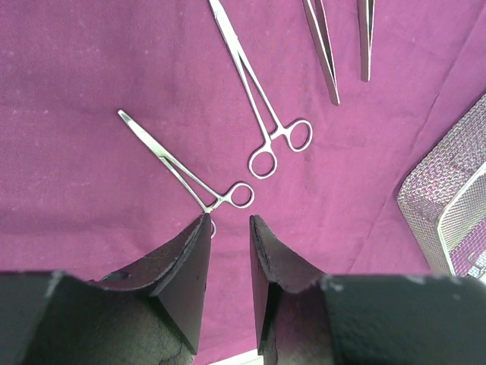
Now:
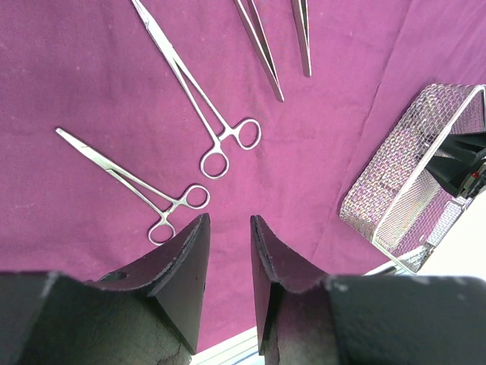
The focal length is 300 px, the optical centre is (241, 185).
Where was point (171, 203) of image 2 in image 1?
[216, 199]
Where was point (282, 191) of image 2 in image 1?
[325, 199]
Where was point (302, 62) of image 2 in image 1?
[361, 66]
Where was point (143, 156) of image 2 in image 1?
[195, 147]
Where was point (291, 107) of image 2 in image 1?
[344, 112]
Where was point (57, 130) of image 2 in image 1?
[119, 112]
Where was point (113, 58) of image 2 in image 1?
[180, 45]
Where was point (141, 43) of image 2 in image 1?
[208, 32]
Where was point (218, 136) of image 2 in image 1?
[269, 134]
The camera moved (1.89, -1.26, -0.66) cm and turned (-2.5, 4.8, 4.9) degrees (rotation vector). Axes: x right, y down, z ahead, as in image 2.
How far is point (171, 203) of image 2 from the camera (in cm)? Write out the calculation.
Match in image 1: (216, 199)
Lens distortion: small
Corrected for the turn = (216, 199) rotated by (2.5, -4.8, -4.9) degrees = (191, 189)
Parallax in x = 191 - 171 = 20 px
Pixels from centre = 191 - 241 = -50 px
Depth = (focal length * move right - pixels from centre * move ahead) / parallax = (300 * 1.89 - (-50) * (-0.66)) / 20 = (567 - 33) / 20 = 534 / 20 = 26.7 cm
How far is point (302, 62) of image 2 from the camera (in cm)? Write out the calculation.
Match in image 1: (361, 66)
Lens distortion: small
Corrected for the turn = (361, 66) rotated by (2.5, -4.8, -4.9) degrees = (324, 45)
Parallax in x = 324 - 302 = 22 px
Pixels from centre = 324 - 241 = 83 px
Depth = (focal length * move right - pixels from centre * move ahead) / parallax = (300 * 1.89 - 83 * (-0.66)) / 22 = (567 - (-54.78)) / 22 = 621.78 / 22 = 28.3 cm
